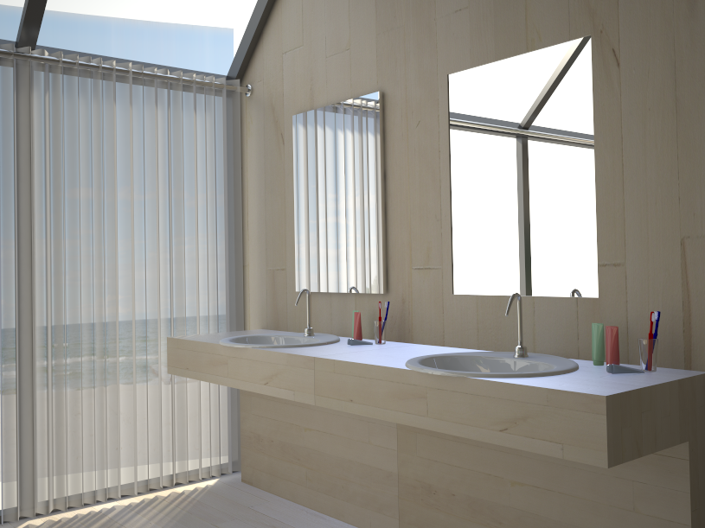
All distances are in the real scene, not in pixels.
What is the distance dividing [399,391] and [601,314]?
0.70 m

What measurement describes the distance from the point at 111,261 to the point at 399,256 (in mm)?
1409

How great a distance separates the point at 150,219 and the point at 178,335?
23.5 inches

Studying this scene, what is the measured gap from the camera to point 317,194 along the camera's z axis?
362cm

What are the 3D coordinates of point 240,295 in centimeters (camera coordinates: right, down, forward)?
(-59, 17, 406)

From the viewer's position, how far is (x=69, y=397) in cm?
355

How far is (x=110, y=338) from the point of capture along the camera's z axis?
3.66m

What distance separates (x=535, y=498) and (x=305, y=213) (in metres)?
1.76

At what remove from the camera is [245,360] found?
10.4ft

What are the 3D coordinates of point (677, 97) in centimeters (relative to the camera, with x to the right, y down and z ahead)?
(97, -50, 225)

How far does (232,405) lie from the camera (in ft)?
13.4

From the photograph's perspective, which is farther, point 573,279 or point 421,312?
point 421,312

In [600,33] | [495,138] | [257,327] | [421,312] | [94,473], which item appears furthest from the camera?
[257,327]

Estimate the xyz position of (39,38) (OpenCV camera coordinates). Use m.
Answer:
(-5.29, -3.82, 13.00)

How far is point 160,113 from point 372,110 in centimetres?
117

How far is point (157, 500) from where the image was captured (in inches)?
146

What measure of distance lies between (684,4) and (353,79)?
1561mm

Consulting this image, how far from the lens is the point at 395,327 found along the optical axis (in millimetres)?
3242

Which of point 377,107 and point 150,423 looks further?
point 150,423

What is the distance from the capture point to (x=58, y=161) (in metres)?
3.50

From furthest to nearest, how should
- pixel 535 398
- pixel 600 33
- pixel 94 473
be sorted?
pixel 94 473 → pixel 600 33 → pixel 535 398

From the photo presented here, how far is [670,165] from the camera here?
7.44 feet

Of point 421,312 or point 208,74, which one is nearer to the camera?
point 421,312
